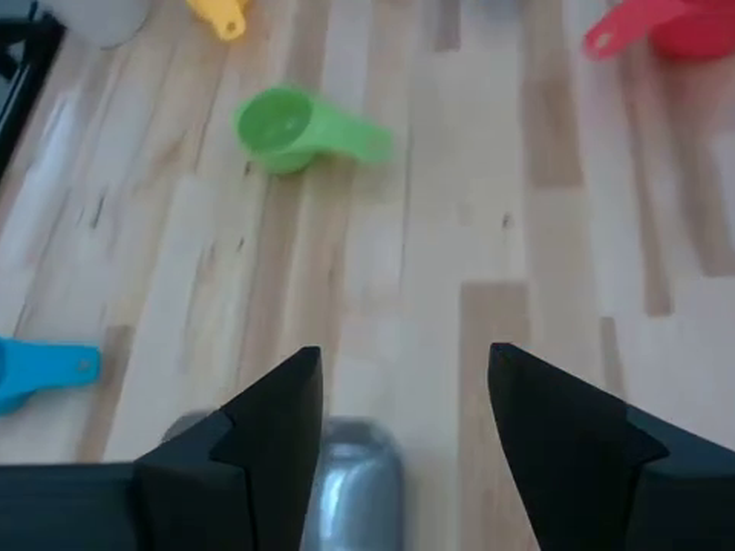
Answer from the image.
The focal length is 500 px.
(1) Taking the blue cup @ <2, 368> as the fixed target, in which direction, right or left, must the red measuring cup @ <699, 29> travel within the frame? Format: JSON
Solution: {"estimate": "left"}
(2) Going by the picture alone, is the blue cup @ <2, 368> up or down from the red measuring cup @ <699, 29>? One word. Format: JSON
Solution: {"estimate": "down"}
